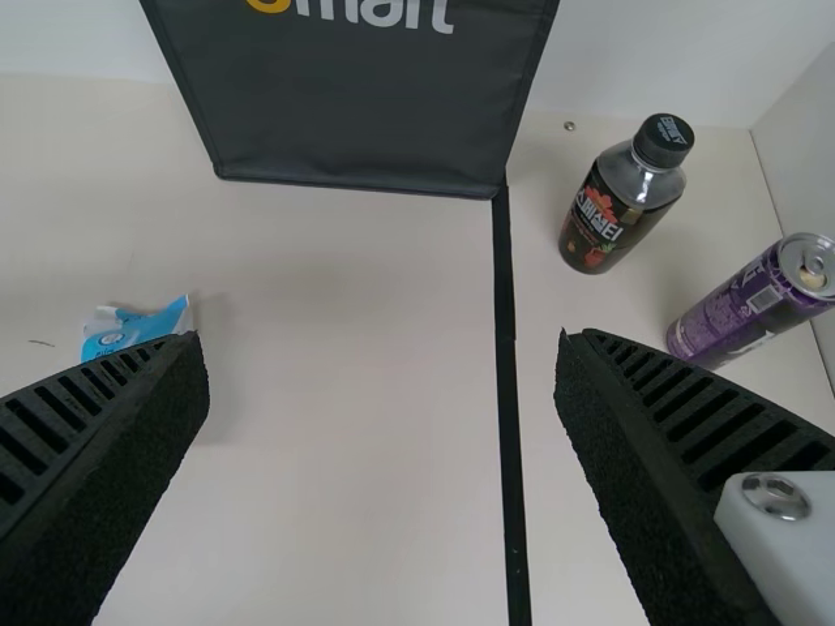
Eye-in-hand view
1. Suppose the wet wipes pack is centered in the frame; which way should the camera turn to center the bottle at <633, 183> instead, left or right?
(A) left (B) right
(B) right
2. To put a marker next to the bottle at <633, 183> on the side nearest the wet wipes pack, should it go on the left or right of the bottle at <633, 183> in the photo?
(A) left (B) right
(A) left
